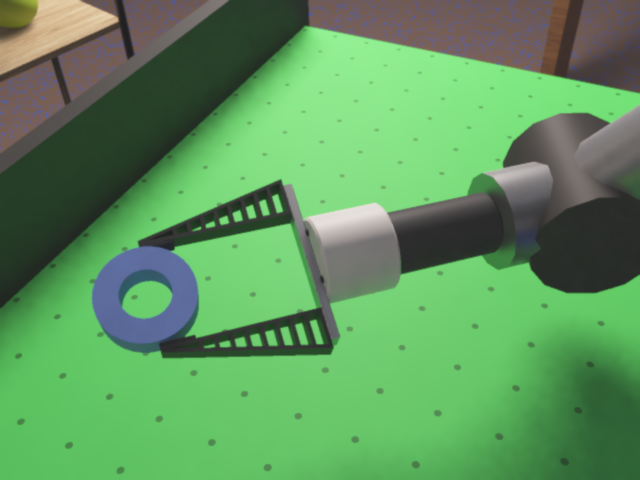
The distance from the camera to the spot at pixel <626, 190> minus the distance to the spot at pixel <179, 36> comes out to -27.2 cm.
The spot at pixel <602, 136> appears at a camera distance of 46.2 cm.
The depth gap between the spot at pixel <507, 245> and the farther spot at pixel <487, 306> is 11.0 cm.
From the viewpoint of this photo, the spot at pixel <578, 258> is 48.0 cm away.
